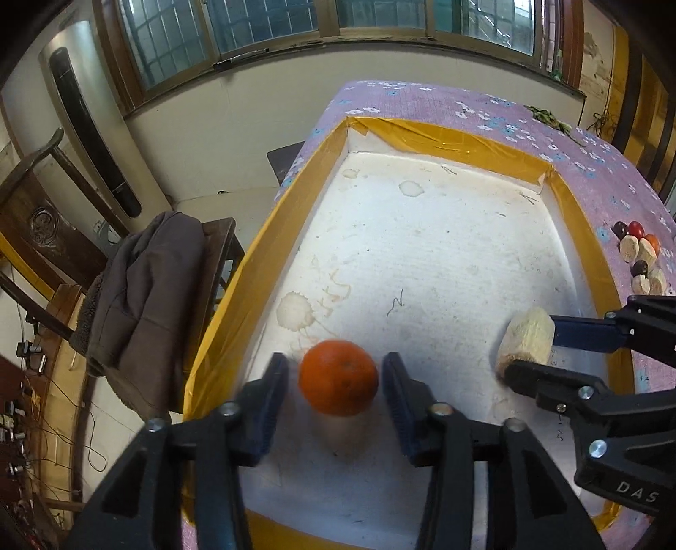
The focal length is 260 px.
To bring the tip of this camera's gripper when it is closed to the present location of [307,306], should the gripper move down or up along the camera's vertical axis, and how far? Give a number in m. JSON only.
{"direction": "up", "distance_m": 0.026}

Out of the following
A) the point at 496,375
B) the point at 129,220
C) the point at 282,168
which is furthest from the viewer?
the point at 129,220

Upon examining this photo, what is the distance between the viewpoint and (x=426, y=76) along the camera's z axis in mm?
819

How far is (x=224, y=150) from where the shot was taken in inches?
50.21

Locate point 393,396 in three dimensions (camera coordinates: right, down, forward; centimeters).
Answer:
(2.3, 3.9, 9.0)

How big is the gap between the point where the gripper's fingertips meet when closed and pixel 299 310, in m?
0.04

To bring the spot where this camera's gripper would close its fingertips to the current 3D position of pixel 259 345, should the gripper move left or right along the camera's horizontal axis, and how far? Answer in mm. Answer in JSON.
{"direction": "left", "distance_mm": 40}

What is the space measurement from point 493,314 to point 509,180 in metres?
0.17

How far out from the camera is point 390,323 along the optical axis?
0.14 meters

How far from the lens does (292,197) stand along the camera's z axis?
0.491 ft

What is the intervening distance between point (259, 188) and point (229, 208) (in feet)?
0.78

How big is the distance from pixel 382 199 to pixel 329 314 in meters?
0.11

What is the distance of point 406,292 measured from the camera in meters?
0.15

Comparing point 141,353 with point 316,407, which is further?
point 141,353

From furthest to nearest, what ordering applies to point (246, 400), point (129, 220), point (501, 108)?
point (129, 220) → point (501, 108) → point (246, 400)

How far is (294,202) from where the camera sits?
0.15 metres

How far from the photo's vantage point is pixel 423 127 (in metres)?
0.20

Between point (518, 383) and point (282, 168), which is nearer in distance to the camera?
point (518, 383)

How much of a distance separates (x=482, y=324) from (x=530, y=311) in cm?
3.1

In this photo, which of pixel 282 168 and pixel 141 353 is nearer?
pixel 141 353

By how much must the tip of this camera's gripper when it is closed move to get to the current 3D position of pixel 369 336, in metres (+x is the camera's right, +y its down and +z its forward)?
(0.019, -0.011, 0.006)

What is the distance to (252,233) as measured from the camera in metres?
1.30

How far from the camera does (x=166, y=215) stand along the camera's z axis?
60.8 centimetres

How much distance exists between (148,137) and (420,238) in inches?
72.38

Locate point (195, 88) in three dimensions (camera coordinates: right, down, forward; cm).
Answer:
(-73.7, -107.9, 91.6)

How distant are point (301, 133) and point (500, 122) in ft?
3.62

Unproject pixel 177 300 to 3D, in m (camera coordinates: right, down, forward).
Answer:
(-0.311, 0.018, 0.452)
